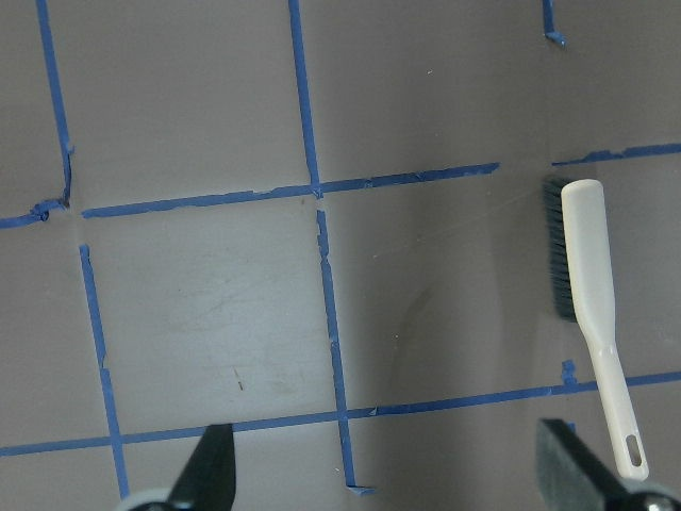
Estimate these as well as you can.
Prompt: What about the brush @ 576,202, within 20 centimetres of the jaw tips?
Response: nope

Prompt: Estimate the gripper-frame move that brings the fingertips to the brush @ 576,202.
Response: right by 19.4 centimetres, up by 7.4 centimetres, forward by 29.3 centimetres

